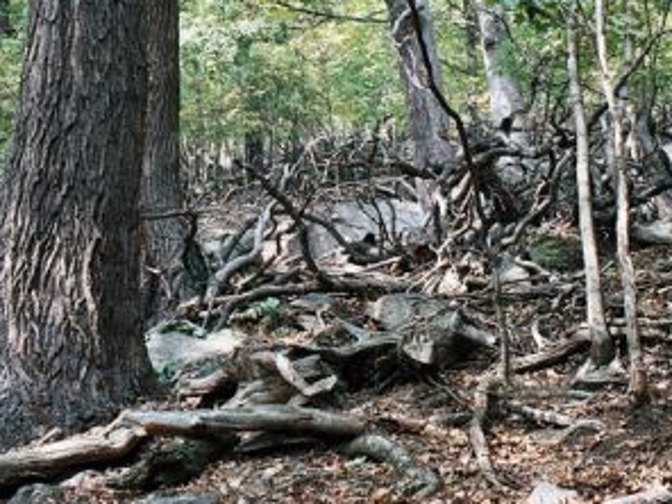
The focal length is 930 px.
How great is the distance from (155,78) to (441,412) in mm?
3860

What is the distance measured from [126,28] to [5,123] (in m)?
9.91

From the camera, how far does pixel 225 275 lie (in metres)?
7.69

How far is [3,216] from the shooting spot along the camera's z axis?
5011 mm

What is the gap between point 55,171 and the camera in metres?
4.95

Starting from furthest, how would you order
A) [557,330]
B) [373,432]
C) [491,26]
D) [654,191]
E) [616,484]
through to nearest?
[491,26] > [654,191] > [557,330] > [373,432] > [616,484]

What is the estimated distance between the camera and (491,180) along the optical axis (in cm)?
807

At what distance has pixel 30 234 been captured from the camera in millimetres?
4935

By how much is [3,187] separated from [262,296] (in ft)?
9.16

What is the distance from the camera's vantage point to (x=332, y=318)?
22.7 ft

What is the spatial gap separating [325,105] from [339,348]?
18.8 meters

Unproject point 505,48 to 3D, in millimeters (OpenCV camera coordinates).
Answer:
(2182, -2624, 11883)

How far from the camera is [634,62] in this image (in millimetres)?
4613

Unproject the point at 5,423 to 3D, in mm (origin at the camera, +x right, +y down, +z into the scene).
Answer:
(-1676, 866, 4758)

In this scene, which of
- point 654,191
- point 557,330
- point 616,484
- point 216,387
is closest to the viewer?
point 616,484

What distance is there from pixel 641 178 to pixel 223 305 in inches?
205

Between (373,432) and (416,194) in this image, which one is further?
(416,194)

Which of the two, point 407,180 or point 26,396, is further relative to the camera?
point 407,180

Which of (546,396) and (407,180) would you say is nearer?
(546,396)

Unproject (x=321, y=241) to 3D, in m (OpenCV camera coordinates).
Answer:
(-0.16, -0.11, 10.01)

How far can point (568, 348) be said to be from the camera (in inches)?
210

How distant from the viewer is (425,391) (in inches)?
209

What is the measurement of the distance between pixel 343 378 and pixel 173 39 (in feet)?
10.9
